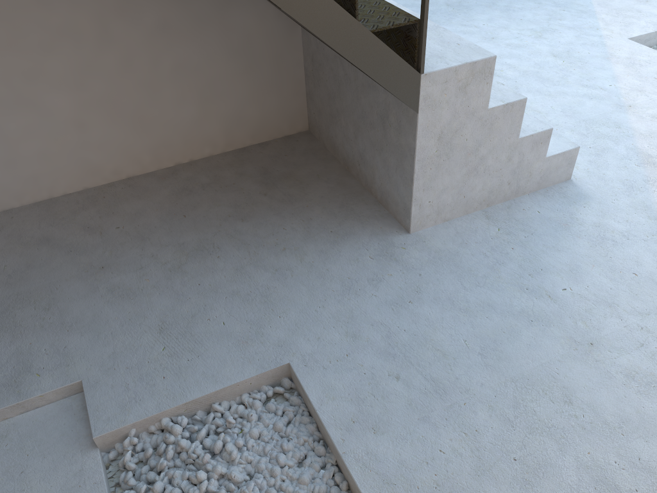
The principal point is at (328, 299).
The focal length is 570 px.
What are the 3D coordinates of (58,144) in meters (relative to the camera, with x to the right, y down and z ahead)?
(-1.33, -0.76, 2.79)

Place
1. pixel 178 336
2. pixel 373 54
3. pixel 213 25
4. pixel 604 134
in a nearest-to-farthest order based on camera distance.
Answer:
pixel 373 54, pixel 178 336, pixel 213 25, pixel 604 134

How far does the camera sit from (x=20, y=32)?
2.43 meters

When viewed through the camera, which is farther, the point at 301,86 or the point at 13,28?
the point at 301,86

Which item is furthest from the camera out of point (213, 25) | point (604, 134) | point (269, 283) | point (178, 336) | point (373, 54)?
point (604, 134)

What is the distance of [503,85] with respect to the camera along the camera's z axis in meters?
2.47

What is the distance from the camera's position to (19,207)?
289cm

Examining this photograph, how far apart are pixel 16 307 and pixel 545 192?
2453 mm

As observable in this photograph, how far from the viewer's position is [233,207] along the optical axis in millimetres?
2803

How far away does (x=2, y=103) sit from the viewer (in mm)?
2572

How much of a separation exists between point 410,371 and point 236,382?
0.62 m

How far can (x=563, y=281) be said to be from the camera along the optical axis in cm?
231

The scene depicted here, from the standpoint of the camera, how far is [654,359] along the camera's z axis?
2003 mm

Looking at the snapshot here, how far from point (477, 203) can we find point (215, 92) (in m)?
1.47

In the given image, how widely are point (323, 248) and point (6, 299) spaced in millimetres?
1358

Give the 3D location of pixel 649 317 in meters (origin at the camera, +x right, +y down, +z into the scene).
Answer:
(1.22, 0.07, 2.15)

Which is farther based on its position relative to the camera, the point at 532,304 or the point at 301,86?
the point at 301,86

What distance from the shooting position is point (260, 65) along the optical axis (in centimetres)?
298

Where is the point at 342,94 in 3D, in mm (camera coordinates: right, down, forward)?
(70, -998, 2745)

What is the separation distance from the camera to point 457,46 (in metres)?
2.25

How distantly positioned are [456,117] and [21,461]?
2032 mm

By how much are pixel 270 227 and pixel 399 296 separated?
75 cm

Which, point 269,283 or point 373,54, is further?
point 269,283
